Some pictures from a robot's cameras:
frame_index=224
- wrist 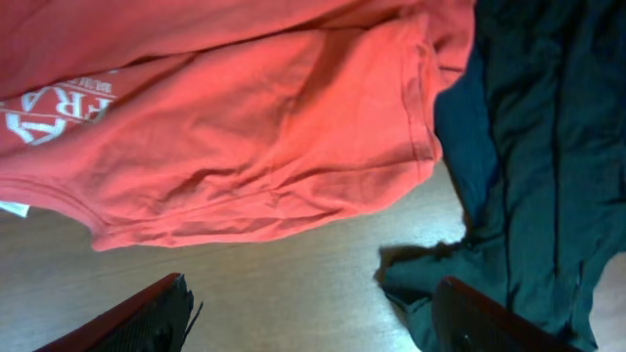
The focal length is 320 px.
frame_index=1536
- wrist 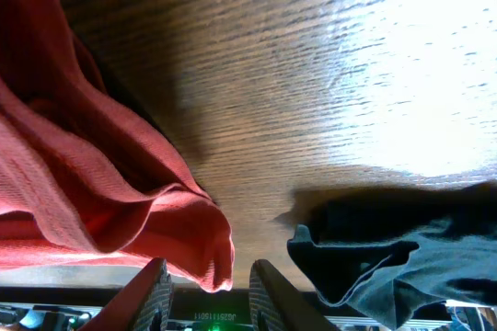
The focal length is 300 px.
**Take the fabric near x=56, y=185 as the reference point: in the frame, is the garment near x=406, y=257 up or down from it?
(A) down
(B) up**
A

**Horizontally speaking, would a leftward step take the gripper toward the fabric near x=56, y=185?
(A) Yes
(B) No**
A

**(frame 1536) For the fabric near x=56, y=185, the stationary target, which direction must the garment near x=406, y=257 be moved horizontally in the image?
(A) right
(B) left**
B

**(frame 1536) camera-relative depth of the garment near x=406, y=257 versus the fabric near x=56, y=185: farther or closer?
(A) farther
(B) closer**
A

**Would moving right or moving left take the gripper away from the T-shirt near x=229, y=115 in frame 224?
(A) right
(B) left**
A

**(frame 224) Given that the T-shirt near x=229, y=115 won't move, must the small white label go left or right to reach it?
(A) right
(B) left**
A

